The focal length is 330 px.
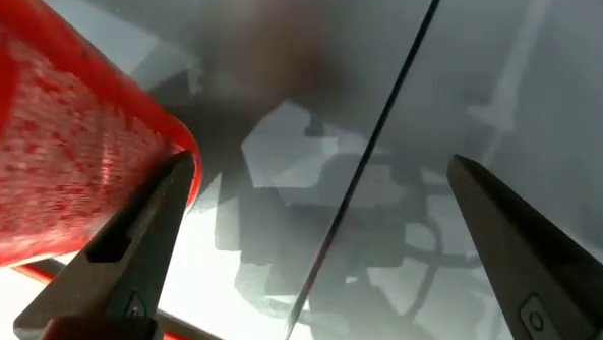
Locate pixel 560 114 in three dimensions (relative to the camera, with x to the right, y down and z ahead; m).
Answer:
(0.156, -0.033, 0.199)

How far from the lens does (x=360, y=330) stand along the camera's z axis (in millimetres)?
169

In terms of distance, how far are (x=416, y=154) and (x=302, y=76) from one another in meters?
0.079

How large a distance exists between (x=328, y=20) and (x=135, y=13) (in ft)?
0.382

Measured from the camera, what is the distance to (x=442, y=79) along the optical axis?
7.84 inches

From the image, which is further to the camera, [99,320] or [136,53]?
[136,53]

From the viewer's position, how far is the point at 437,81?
0.199 m

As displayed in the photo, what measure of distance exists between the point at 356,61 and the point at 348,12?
33 mm

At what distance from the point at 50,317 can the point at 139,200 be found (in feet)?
0.116

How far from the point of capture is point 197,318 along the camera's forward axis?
0.549 feet

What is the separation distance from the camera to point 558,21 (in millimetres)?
212

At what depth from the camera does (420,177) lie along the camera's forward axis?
0.187 meters

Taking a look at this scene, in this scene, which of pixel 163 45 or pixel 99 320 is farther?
pixel 163 45

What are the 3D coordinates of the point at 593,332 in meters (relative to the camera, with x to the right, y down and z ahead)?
(0.056, 0.031, 0.063)

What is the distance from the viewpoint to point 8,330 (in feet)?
0.545

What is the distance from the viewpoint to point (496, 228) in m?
0.094

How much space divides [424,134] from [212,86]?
0.413 feet

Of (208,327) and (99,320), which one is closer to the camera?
(99,320)

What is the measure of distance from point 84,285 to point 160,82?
0.148m

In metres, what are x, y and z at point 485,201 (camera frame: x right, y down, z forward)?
(0.055, 0.009, 0.099)

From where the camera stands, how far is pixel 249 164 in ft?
0.602
